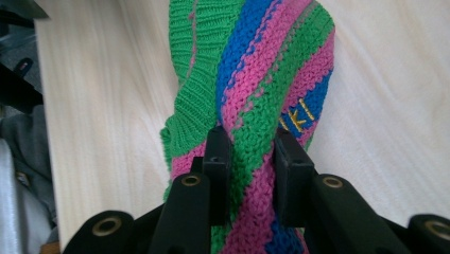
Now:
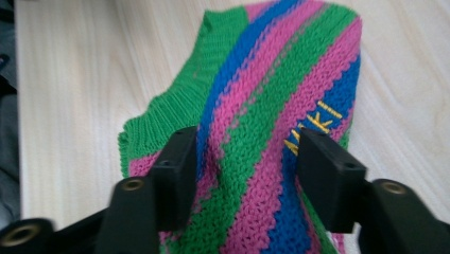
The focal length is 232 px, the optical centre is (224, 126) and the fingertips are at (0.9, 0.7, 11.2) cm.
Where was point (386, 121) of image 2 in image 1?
[383, 116]
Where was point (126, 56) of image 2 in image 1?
[135, 65]
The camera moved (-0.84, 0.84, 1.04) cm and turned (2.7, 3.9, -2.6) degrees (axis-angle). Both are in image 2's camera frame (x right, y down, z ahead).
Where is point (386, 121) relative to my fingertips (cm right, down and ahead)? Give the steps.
Match in image 1: (383, 116)
Lens distortion: small
With the camera's turn undone = (383, 116) rotated by (-2.7, -3.9, 2.6) degrees = (361, 134)
Disparity in x = 361 − 386 = -25 px
Pixels from centre = 361 − 224 = 137 px
Depth = (focal length × move right − pixels from centre × move ahead) / disparity = (232 × (-0.84) − 137 × 1.04) / (-25) = (-194.88 − 142.48) / (-25) = -337.36 / (-25) = 13.5 cm
Right of the camera ≈ 9.6 cm
Down from the camera ≈ -0.3 cm
From the fingertips = (right, down, depth) − fingertips = (9.6, -0.3, 13.5) − (0.9, 0.7, 11.2) = (8.7, -1.0, 2.3) cm
Between the fingers? no
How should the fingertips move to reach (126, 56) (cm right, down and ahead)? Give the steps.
Match in image 1: (135, 65)
Lens distortion: small
With the camera's turn undone = (135, 65) rotated by (-2.7, -3.9, 2.6) degrees = (120, 71)
Disparity in y = 71 − 56 = 15 px
Pixels from centre = 71 − 126 = -55 px
Depth = (focal length × move down − pixels from centre × move ahead) / disparity = (232 × 0.84 − (-55) × 1.04) / 15 = (194.88 − (-57.2)) / 15 = 252.08 / 15 = 16.8 cm
Right of the camera ≈ -7.2 cm
Down from the camera ≈ -5.2 cm
From the fingertips = (right, down, depth) − fingertips = (-7.2, -5.2, 16.8) − (0.9, 0.7, 11.2) = (-8.1, -5.9, 5.6) cm
Between the fingers? no
